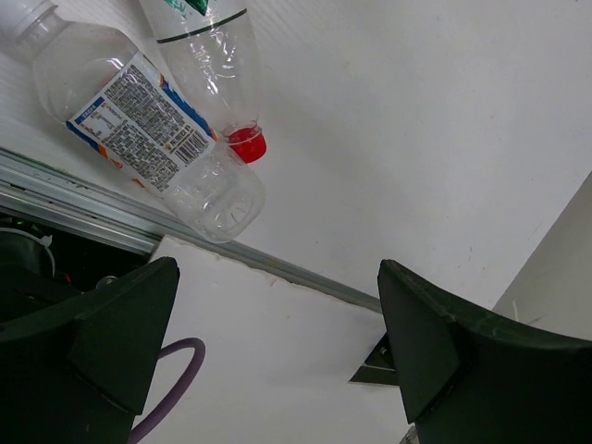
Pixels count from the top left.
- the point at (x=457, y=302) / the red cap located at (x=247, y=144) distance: 22 cm
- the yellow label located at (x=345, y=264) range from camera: Not in the image
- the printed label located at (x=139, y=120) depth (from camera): 22 cm
